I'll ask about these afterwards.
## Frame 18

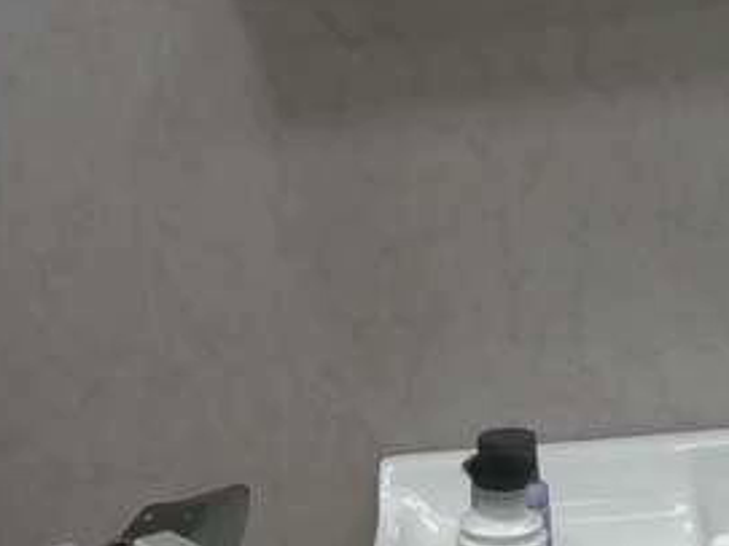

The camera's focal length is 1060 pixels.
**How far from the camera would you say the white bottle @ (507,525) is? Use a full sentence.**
From where the picture was taken, the white bottle @ (507,525) is about 47.5 cm away.

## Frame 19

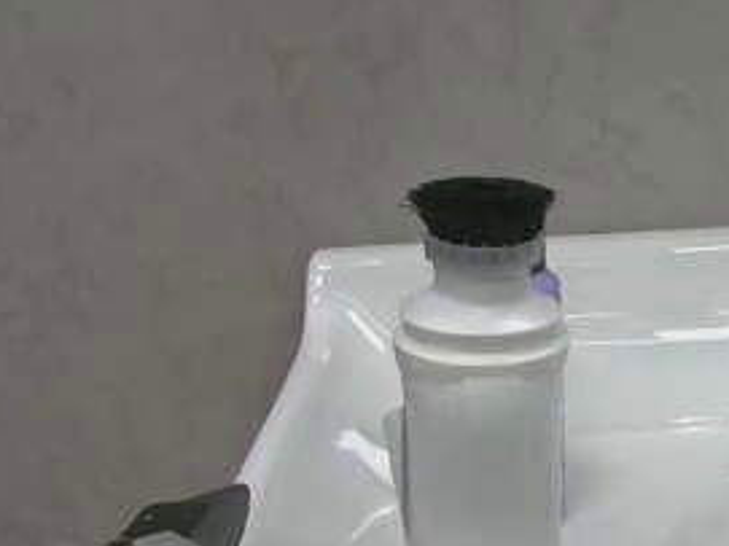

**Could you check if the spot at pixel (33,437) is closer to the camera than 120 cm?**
yes

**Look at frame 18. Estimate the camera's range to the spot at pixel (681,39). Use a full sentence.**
The spot at pixel (681,39) has a depth from the camera of 69.5 cm.

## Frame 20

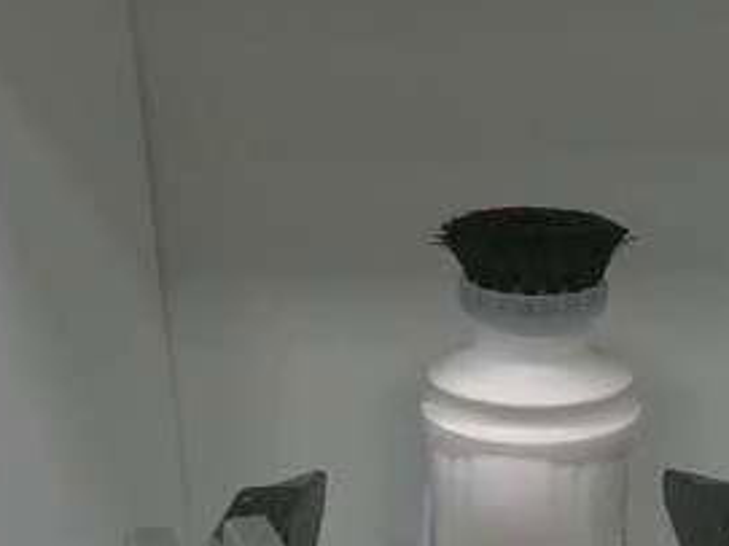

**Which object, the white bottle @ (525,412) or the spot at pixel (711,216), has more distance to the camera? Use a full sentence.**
Between the white bottle @ (525,412) and the spot at pixel (711,216), the more distant from the lens is the spot at pixel (711,216).

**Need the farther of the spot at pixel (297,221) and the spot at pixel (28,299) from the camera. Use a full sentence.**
As for the spot at pixel (297,221) and the spot at pixel (28,299), the farther away is the spot at pixel (297,221).

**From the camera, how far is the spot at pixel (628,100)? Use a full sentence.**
In this image, the depth of the spot at pixel (628,100) is roughly 23.0 cm.

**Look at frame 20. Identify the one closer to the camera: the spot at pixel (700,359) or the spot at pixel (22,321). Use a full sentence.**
Between the spot at pixel (700,359) and the spot at pixel (22,321), the one that comes first in depth is the spot at pixel (22,321).

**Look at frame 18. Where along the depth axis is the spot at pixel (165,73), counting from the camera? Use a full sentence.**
The z-distance from the camera to the spot at pixel (165,73) is 73.5 cm.

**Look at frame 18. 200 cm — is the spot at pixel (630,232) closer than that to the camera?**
yes

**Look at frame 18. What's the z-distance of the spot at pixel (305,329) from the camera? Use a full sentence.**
The estimated depth of the spot at pixel (305,329) from the camera is 74.8 cm.

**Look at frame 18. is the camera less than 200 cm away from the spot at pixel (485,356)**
yes

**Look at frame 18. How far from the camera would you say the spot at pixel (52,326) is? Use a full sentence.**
The picture puts the spot at pixel (52,326) at a depth of 76.7 cm.

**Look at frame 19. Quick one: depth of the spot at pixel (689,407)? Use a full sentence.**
From the lens, the spot at pixel (689,407) is about 45.8 cm away.

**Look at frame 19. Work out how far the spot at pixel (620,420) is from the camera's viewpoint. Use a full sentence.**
The camera sees the spot at pixel (620,420) at a depth of 45.6 cm.

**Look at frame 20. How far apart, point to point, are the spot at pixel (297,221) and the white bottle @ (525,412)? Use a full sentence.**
A straight line from the spot at pixel (297,221) to the white bottle @ (525,412) would be 9.0 cm long.

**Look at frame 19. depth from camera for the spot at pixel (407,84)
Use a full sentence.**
The spot at pixel (407,84) is at a depth of 50.3 cm.

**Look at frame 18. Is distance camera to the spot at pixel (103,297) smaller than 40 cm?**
no

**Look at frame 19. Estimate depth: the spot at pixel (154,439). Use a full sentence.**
The depth at the spot at pixel (154,439) is 56.5 cm.

